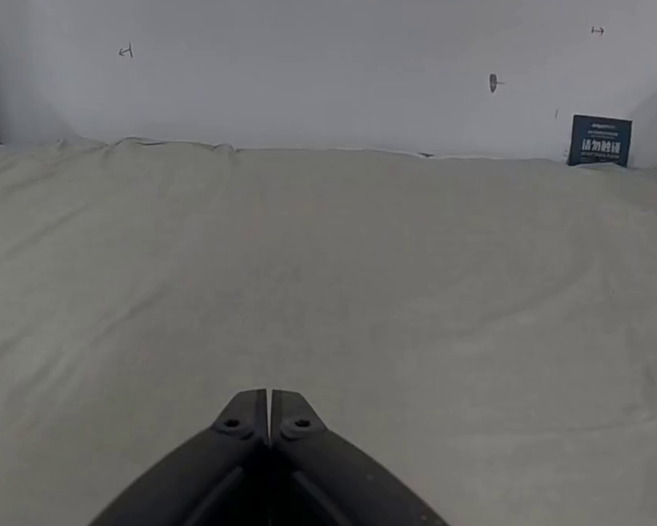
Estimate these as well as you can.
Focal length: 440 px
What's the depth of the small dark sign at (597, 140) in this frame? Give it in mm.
980
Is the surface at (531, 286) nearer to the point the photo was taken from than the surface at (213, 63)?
yes
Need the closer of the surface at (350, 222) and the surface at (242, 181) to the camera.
surface at (350, 222)
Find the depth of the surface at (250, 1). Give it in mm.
947
